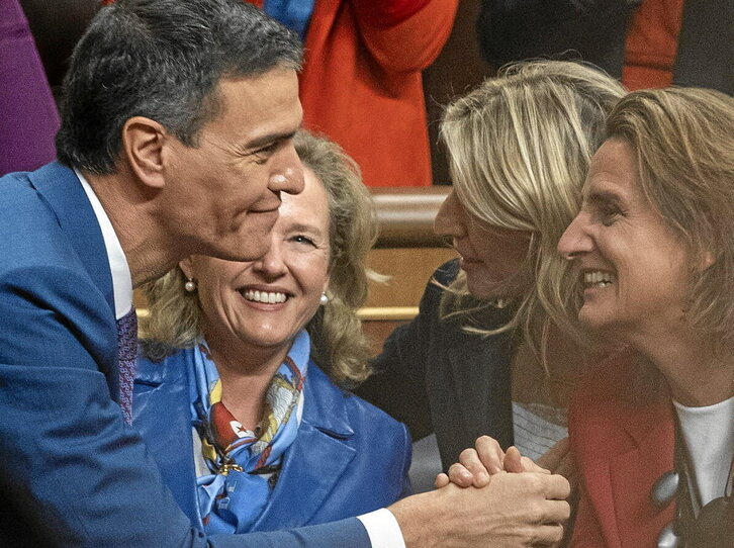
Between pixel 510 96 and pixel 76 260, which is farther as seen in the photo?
pixel 510 96

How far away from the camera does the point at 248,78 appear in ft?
11.8

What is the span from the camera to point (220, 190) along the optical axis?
12.1 ft

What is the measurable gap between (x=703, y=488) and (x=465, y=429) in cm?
69

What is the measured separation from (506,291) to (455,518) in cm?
52

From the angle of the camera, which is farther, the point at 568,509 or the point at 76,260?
the point at 568,509

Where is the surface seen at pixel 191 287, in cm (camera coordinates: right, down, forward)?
(-35, 3, 456)

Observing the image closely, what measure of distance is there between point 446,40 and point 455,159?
364 millimetres

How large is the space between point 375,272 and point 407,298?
0.09 metres

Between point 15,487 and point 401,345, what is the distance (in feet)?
4.89

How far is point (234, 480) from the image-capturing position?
170 inches

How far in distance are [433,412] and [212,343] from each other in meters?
0.47

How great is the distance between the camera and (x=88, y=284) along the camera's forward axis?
3.38 m

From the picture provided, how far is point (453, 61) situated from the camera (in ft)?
15.2

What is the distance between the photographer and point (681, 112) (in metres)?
3.71

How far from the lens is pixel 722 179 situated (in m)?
3.62

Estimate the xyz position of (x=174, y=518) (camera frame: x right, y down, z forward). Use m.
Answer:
(-0.31, 0.39, 3.58)

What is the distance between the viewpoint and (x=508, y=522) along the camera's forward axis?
4.03 m

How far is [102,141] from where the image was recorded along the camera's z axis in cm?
362

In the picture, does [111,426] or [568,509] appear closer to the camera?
[111,426]

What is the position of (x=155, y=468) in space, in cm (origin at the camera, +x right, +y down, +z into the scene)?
(-34, 31, 360)
